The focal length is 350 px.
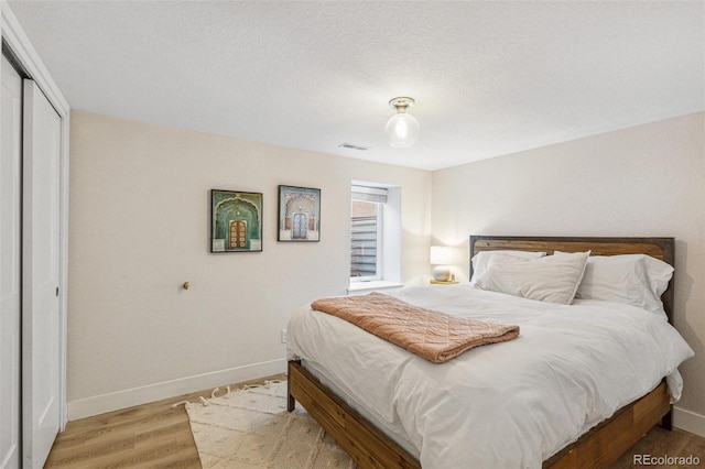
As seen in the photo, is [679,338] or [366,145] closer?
[679,338]

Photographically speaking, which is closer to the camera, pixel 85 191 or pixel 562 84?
pixel 562 84

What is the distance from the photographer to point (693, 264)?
7.85 feet

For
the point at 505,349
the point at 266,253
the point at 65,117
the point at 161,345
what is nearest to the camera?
the point at 505,349

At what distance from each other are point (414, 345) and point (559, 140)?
8.42 ft

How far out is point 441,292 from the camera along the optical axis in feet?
9.46

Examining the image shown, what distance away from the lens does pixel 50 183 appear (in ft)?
6.92

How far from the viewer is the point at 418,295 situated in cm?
280

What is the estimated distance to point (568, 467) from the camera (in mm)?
1459

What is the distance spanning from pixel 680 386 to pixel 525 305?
3.28 ft

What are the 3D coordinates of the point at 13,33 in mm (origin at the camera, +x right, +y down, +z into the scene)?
(-1445, -858, 1486)

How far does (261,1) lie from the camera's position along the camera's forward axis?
4.45 ft

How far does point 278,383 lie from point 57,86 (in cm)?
265

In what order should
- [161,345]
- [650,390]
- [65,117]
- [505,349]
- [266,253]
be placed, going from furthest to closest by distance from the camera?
1. [266,253]
2. [161,345]
3. [65,117]
4. [650,390]
5. [505,349]

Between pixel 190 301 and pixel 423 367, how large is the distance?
87.3 inches

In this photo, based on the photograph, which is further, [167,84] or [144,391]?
[144,391]

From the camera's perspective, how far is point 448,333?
5.55ft

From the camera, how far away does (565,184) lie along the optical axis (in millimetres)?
3115

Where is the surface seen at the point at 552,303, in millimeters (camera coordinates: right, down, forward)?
(1446, 498, 2520)

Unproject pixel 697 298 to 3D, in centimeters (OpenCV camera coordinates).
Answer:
(235, 44, 237)

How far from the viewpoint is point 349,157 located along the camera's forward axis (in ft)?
12.4

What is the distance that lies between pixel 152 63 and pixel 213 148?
47.9 inches

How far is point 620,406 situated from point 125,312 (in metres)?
3.21
